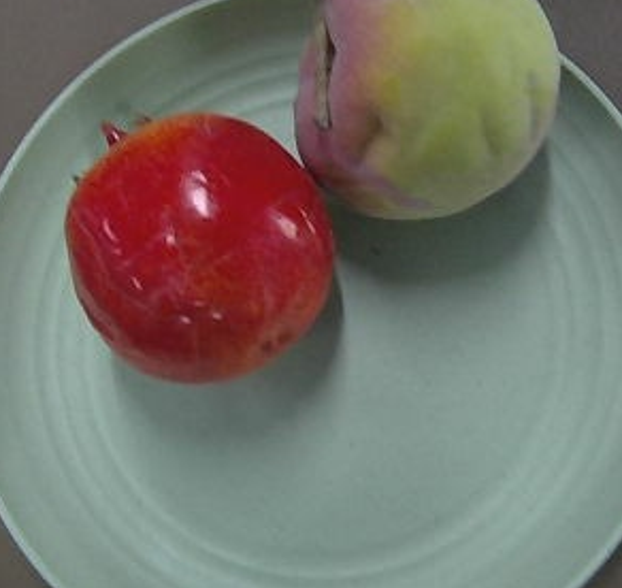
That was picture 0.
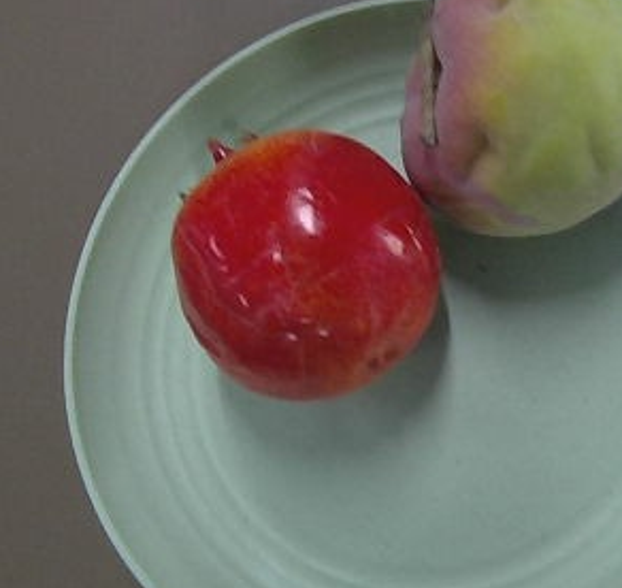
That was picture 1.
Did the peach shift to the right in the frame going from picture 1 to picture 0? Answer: no
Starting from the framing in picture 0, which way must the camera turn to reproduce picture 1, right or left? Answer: left
